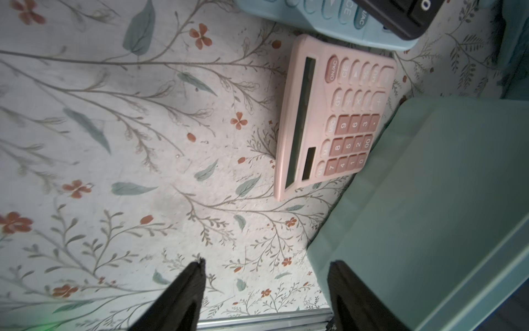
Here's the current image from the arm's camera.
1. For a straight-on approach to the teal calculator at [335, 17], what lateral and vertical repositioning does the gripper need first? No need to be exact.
right: 5 centimeters, then up: 12 centimeters
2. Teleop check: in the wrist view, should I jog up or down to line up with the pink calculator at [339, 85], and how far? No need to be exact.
up: 7 centimeters
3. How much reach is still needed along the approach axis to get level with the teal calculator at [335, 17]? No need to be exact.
10 centimeters
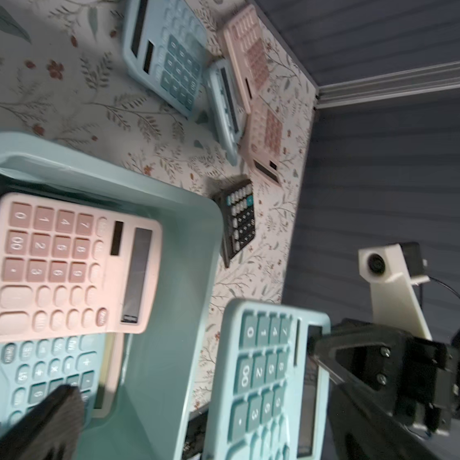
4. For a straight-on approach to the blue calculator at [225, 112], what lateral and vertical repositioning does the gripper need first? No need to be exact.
right: 3 centimeters, then up: 7 centimeters
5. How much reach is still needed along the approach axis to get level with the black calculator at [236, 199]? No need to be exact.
41 centimeters
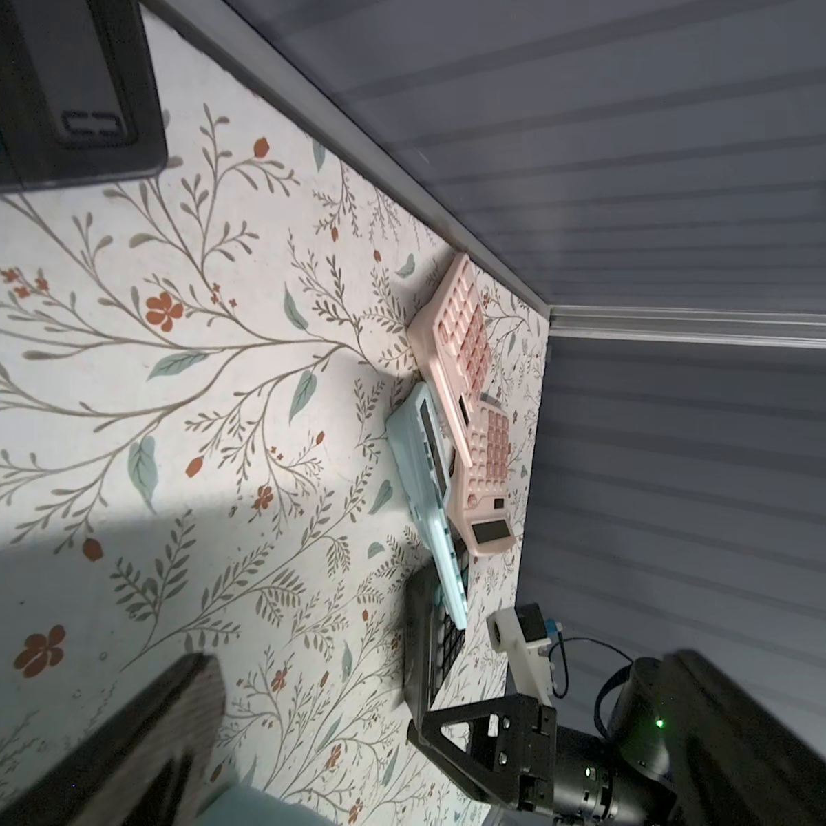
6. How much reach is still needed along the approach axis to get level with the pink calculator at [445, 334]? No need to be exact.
29 centimeters
